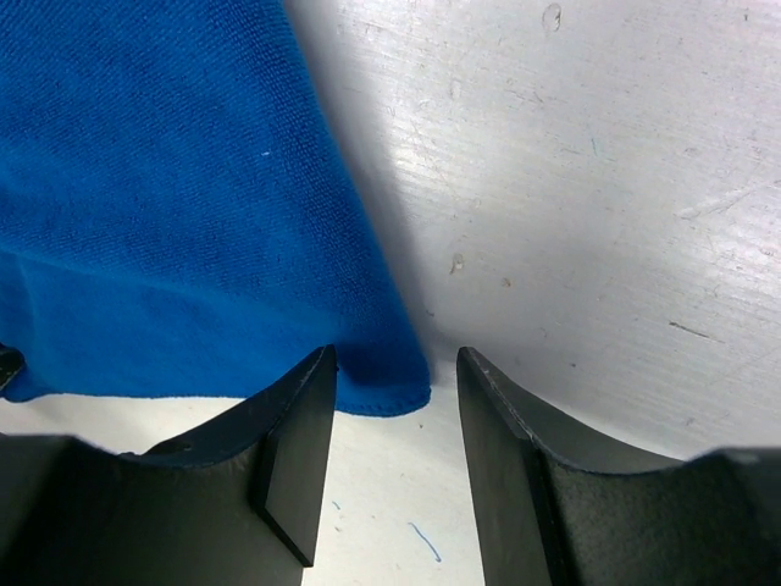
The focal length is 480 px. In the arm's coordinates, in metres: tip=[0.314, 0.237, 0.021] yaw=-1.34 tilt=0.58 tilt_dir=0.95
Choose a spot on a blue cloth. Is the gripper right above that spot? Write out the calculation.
Blue cloth: at (188, 244)
Spot straight below the gripper: (406, 345)
Gap right in the image ~ -0.081 m
Gap up in the image ~ 0.025 m
Image right, in the arm's axes = (cos(yaw), sin(yaw)) = (cos(-1.34), sin(-1.34)) = (0.229, -0.973)
Image up, in the arm's axes = (-sin(yaw), cos(yaw)) = (0.973, 0.229)
Move = gap right * image right + gap up * image up = -0.081 * (0.229, -0.973) + 0.025 * (0.973, 0.229) = (0.006, 0.085) m
Goal = tip + move = (0.314, 0.237) + (0.006, 0.085) = (0.320, 0.322) m
Distance to move = sqrt(0.006**2 + 0.085**2) = 0.085 m
Lined up (within 0.02 m)? 0.085 >= 0.02, so no
